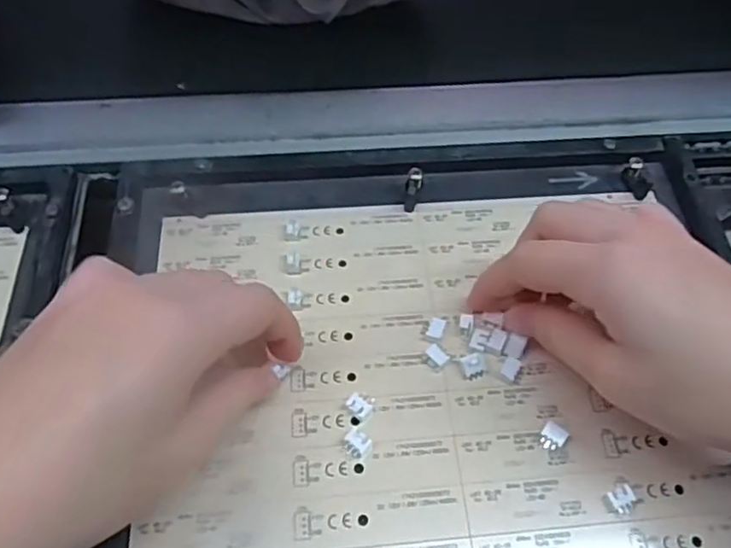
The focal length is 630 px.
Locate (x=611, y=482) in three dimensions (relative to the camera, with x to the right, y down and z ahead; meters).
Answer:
(0.101, 0.086, 0.258)

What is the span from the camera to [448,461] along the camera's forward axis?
26.2 centimetres

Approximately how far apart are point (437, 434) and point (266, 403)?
0.243 ft

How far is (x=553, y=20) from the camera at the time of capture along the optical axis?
1.591ft

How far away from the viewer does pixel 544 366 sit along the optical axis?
286mm

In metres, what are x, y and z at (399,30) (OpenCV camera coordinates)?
(0.023, -0.163, 0.423)

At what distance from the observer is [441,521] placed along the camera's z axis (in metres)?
0.249

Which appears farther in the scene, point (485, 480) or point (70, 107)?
point (70, 107)

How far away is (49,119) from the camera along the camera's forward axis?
1.136ft

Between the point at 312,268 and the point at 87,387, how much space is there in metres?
0.143

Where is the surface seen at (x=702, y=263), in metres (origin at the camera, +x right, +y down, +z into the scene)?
(0.117, -0.004, 0.217)

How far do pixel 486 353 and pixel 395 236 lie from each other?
0.253 ft

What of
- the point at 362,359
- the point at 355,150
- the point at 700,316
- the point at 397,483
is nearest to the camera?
the point at 700,316

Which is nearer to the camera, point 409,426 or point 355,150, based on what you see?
point 409,426

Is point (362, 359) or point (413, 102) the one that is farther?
point (413, 102)

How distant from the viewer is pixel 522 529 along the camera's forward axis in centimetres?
24.9

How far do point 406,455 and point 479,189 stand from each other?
14.6 centimetres

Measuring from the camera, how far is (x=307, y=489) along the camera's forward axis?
25.4 centimetres

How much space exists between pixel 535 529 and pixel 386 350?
9.6 cm

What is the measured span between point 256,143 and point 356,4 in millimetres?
126

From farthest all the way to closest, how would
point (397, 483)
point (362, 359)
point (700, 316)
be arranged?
1. point (362, 359)
2. point (397, 483)
3. point (700, 316)

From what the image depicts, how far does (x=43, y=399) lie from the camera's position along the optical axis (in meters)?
0.180

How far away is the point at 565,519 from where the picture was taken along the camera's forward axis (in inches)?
9.88
